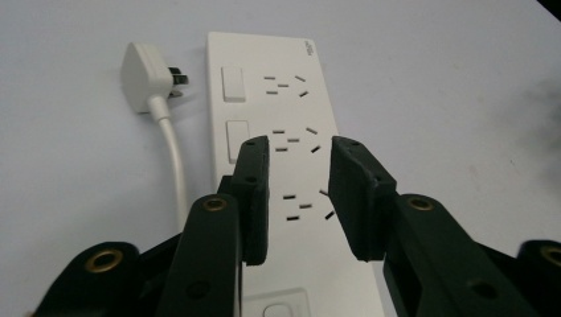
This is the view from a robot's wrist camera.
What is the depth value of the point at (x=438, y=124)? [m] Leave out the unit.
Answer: 0.262
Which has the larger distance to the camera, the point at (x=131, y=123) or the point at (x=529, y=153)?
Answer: point at (x=529, y=153)
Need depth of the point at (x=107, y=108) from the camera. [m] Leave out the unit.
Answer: 0.194
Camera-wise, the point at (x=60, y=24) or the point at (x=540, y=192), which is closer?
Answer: point at (x=60, y=24)
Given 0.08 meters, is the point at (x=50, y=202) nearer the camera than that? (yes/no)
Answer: no
